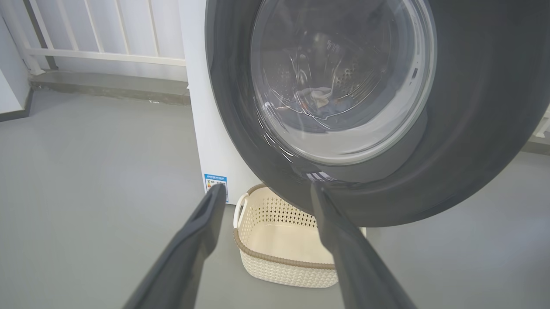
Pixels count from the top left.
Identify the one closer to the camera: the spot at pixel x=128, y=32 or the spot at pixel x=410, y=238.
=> The spot at pixel x=410, y=238.
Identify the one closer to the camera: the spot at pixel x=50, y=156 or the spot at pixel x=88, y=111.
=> The spot at pixel x=50, y=156.
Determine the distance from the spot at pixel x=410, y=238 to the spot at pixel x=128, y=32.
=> About 150.2 cm.
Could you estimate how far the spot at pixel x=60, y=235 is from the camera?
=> About 54.4 cm.
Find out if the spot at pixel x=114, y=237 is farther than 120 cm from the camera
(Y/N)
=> N.
